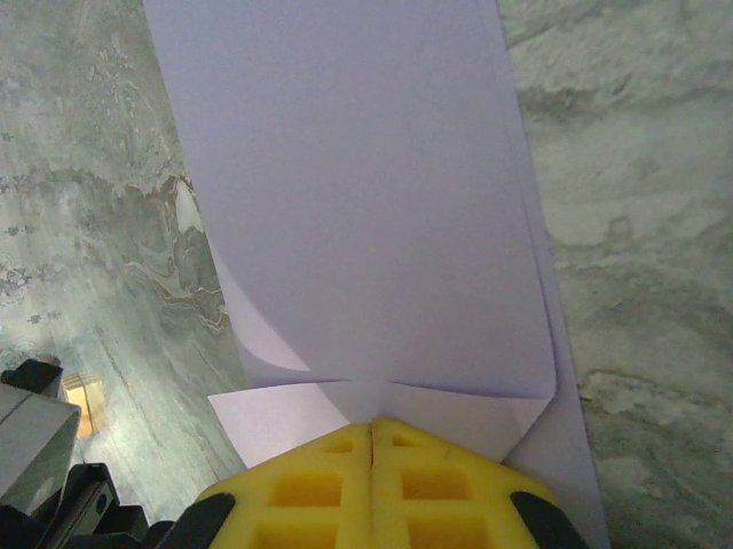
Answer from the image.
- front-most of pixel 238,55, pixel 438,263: Pixel 438,263.
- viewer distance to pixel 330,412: 0.106 m.
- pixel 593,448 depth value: 0.061 m.
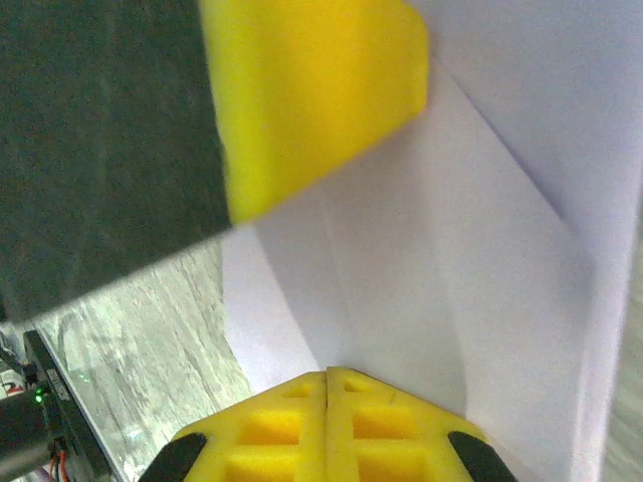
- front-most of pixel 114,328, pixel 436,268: Pixel 436,268.
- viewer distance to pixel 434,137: 0.069 m.
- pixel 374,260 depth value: 0.083 m.
